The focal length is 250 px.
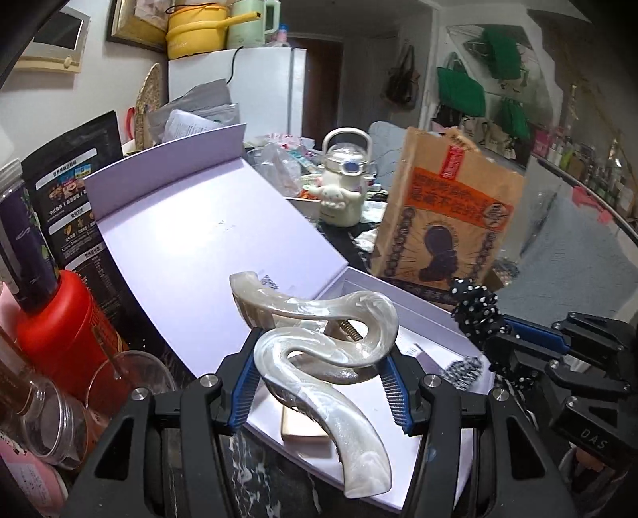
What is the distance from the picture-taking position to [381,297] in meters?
0.102

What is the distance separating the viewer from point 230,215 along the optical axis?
26.2cm

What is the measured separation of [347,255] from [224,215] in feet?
0.760

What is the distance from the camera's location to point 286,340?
0.095 m

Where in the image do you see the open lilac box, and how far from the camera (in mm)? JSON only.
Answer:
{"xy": [422, 303], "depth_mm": 278}

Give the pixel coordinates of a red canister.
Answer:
[60, 327]

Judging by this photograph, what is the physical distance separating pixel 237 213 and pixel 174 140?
4.63 inches

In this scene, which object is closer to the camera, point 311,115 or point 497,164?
point 497,164

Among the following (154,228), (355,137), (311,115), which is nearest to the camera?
(154,228)

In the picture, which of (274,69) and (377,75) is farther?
(377,75)

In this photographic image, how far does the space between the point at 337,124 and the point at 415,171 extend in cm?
383.3

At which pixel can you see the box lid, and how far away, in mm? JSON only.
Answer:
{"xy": [199, 247], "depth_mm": 226}

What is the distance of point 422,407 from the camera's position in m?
0.067

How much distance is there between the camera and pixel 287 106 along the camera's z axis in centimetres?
76.3

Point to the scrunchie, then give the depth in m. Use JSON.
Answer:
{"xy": [478, 314], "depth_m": 0.122}

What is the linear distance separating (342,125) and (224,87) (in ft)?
11.225

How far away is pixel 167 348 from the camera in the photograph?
0.832 feet

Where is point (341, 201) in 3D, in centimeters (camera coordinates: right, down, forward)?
(4.1, -12.3, 42.9)

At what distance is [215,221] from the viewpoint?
24.9 cm

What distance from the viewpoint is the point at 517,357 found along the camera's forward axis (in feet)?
0.313

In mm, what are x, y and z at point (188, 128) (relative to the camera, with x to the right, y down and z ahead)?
(-240, -261, 350)

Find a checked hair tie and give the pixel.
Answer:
(462, 368)

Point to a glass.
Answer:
(131, 382)
